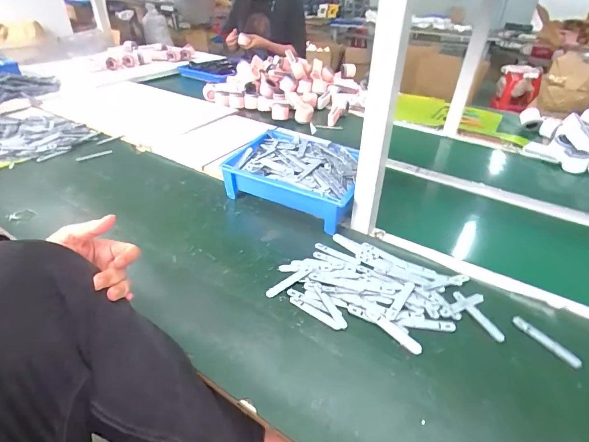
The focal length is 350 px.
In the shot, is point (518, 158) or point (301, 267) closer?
point (301, 267)

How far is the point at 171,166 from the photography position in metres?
0.960

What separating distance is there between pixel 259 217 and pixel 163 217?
8.50 inches

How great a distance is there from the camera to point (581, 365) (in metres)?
0.493

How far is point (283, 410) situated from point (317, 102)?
1174 mm

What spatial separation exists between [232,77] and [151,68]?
602mm

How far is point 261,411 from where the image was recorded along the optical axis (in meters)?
0.445

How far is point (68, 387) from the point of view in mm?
354

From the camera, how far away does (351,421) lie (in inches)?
16.99

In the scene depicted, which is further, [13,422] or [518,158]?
[518,158]

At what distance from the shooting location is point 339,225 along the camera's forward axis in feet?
2.397

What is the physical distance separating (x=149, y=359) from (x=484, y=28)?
116.8cm

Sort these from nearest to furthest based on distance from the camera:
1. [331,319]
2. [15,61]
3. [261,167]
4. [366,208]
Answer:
[331,319]
[366,208]
[261,167]
[15,61]

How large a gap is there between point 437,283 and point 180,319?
430 mm

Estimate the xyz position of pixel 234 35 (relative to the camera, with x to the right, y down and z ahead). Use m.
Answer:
(-0.319, -0.992, 1.875)

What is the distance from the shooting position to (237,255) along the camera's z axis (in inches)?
26.66

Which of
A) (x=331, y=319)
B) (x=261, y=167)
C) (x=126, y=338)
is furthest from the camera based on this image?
(x=261, y=167)

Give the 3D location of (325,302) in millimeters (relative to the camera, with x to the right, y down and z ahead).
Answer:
(50, 133, 570)

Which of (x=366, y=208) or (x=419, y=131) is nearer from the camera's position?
(x=366, y=208)

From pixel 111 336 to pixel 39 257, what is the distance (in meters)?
0.116

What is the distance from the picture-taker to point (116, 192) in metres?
0.856

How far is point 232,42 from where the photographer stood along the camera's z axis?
1925 mm

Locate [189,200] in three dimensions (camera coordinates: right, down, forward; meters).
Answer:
(-0.254, -0.050, 0.844)
